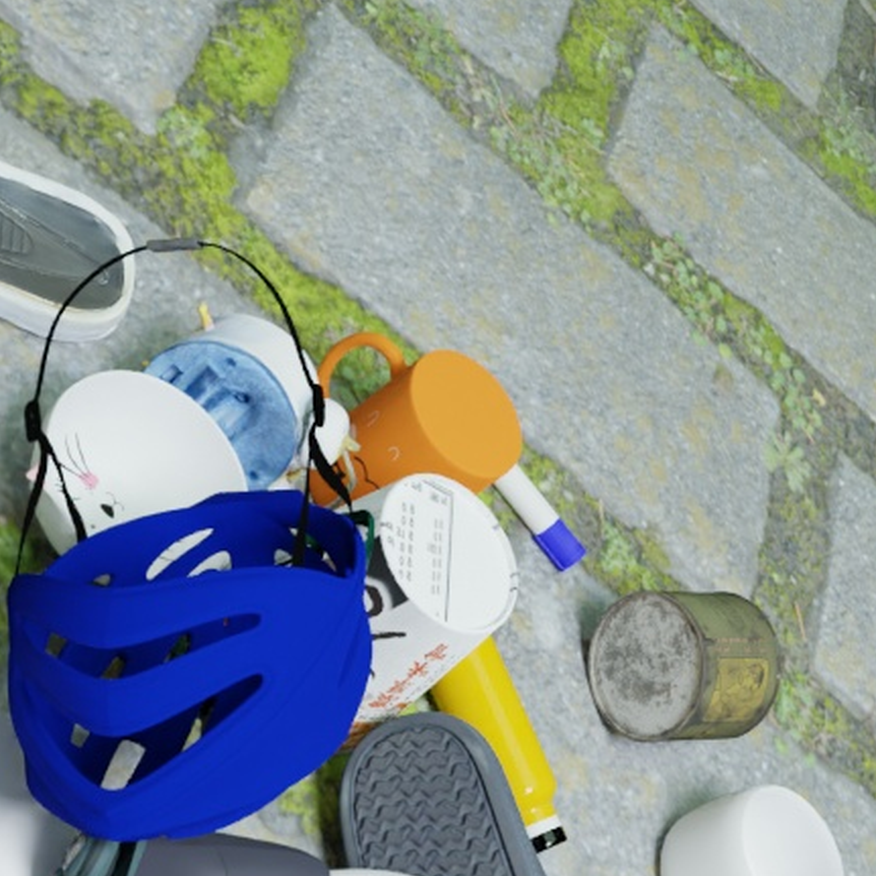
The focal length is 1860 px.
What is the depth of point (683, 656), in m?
1.072
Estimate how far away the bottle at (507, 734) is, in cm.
101.8
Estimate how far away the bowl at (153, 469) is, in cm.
91.8
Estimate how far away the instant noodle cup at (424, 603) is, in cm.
94.6
